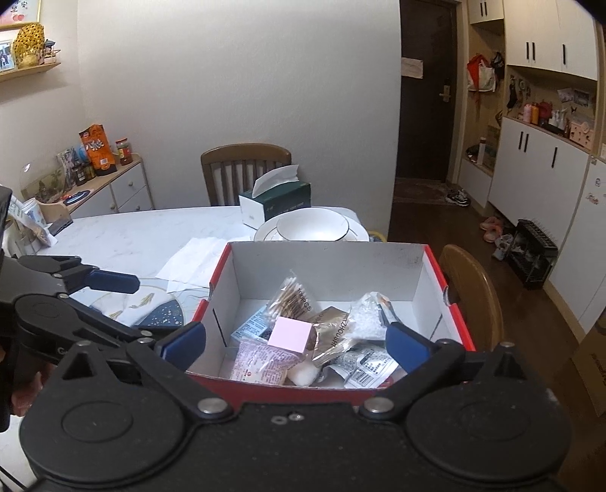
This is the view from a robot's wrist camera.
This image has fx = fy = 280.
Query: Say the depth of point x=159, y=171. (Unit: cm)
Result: 130.1 cm
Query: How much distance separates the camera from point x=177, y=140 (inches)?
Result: 47.5 in
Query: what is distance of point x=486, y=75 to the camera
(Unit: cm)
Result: 180.7 cm
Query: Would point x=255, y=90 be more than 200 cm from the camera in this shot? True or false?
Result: false
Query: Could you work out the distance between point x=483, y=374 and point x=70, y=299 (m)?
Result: 0.206 m
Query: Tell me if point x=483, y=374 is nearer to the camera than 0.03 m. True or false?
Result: false
